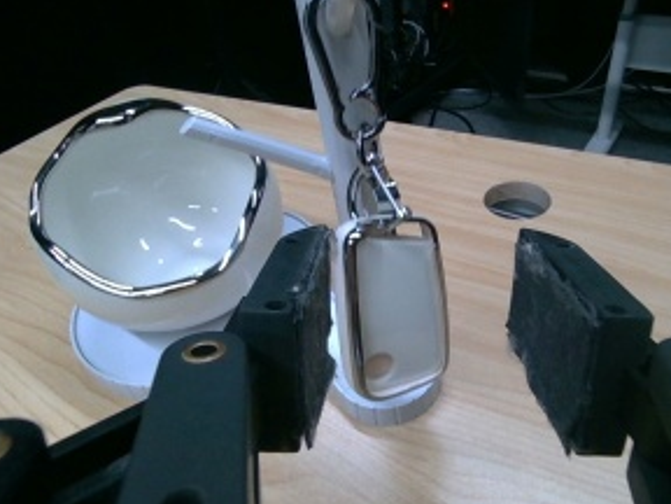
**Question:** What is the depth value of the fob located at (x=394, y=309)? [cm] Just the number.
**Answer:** 17.4

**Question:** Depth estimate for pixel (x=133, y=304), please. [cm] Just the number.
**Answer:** 26.1

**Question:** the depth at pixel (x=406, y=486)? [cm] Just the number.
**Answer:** 22.9

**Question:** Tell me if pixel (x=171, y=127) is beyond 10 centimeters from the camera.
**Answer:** Yes

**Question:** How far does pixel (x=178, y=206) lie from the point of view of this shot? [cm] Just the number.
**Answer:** 34.2

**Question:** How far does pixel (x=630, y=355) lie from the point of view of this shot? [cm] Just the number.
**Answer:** 6.9

